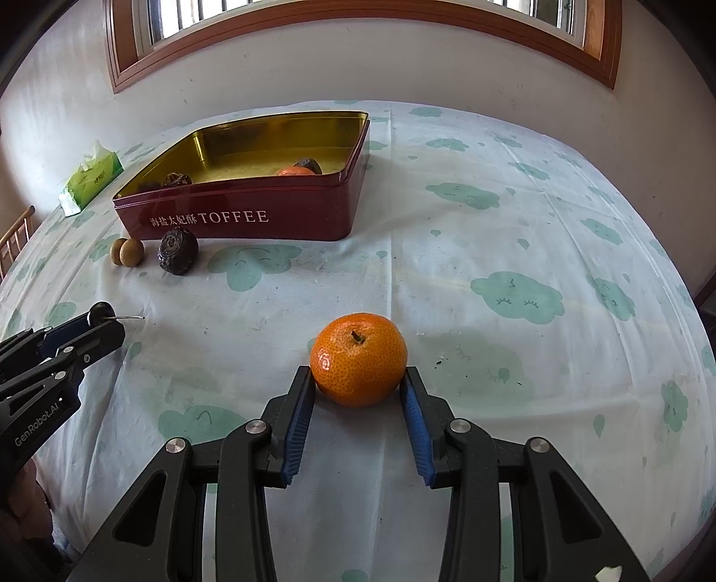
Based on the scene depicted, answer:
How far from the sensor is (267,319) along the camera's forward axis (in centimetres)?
15.1

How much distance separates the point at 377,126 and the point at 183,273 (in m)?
0.34

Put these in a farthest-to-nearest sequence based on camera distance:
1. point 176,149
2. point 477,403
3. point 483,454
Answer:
point 176,149 → point 477,403 → point 483,454

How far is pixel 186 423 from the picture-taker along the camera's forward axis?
0.11 metres

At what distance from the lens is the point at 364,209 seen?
8.42 inches

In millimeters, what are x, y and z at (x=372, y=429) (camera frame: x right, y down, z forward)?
(7, 56, 115)

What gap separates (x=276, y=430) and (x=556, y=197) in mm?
359

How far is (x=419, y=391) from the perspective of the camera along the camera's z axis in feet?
0.32

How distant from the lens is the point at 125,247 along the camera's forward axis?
16.9 cm

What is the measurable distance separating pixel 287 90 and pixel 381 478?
782mm

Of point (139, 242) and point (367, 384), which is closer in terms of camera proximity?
point (367, 384)

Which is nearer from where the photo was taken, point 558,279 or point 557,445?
point 557,445

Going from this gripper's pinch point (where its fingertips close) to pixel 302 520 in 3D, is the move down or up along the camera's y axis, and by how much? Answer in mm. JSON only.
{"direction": "down", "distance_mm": 56}

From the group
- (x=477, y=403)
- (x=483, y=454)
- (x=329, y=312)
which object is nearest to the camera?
(x=483, y=454)

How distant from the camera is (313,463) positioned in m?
0.11

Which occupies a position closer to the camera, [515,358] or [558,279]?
[515,358]

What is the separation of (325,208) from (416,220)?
0.249 feet

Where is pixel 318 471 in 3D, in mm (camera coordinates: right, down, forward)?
(-17, 73, 104)

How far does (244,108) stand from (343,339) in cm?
78.4

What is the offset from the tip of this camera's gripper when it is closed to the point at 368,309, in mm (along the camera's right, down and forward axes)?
(5, -34, 26)

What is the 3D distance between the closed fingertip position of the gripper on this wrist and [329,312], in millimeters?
44

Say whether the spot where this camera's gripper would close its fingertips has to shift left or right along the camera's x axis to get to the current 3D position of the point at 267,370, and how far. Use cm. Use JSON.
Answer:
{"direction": "left", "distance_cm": 4.7}

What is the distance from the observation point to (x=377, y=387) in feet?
0.34

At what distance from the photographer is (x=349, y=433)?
114mm

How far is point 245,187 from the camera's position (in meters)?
0.16

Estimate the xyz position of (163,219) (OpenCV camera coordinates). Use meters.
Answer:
(-0.165, -0.073, 0.185)

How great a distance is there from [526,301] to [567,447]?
0.10 m
